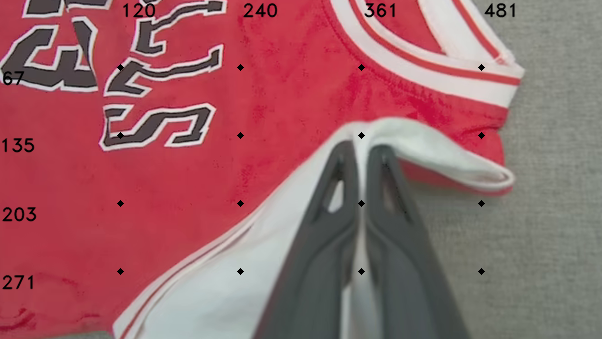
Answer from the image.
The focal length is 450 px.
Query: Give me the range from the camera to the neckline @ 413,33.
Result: 20.8 cm
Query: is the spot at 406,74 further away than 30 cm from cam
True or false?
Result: false
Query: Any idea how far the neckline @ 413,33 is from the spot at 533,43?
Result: 5.7 cm
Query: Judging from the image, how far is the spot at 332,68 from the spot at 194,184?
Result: 8.6 cm
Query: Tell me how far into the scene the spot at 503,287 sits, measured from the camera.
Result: 17.1 cm
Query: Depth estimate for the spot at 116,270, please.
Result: 22.2 cm
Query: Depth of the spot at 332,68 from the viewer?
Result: 21.5 cm
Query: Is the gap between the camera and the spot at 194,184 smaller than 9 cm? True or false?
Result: false
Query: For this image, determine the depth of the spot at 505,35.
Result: 19.6 cm
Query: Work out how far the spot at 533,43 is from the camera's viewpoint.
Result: 19.1 cm
